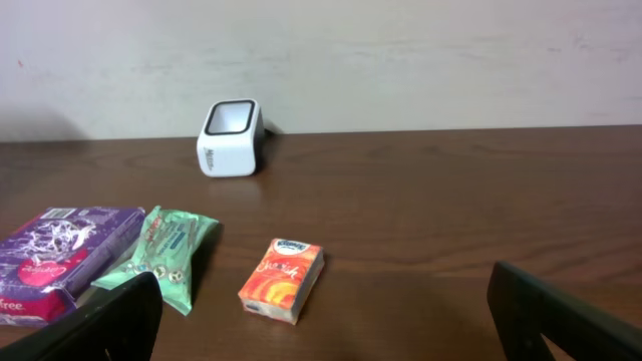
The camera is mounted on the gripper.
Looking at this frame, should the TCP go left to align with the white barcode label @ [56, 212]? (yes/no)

Yes.

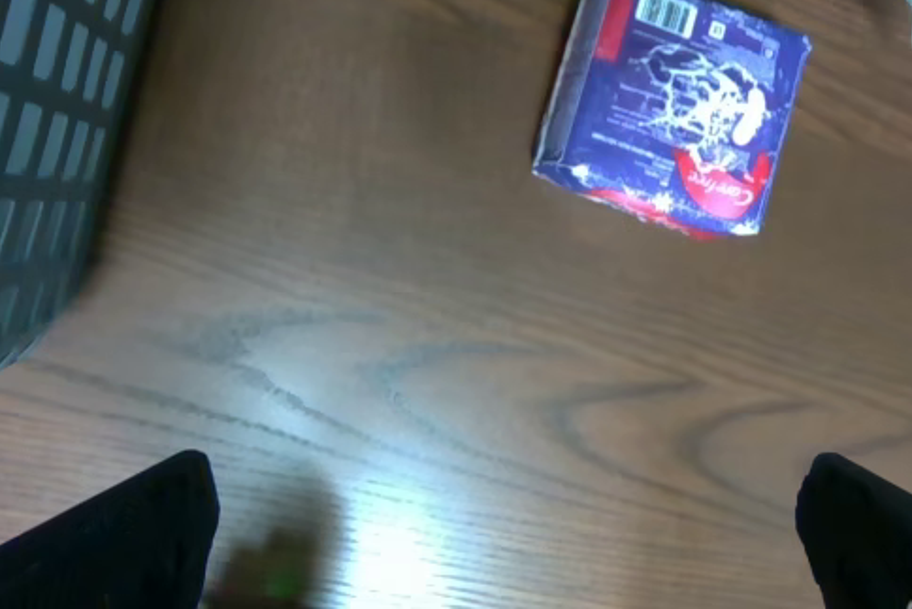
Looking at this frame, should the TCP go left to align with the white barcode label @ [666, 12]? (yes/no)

No.

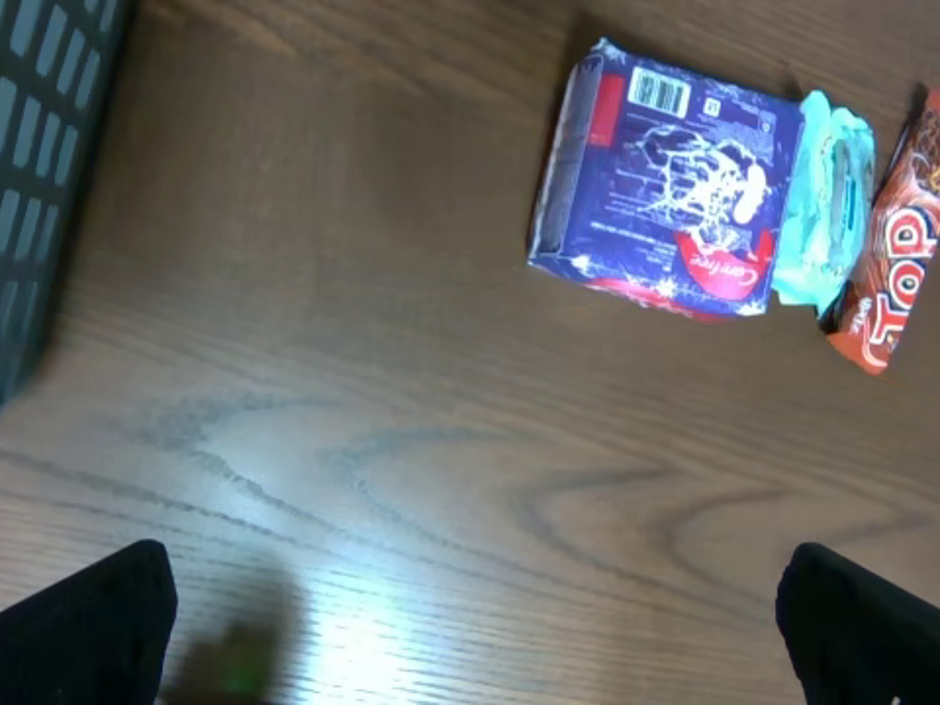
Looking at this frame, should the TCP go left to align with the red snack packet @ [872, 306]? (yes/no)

No.

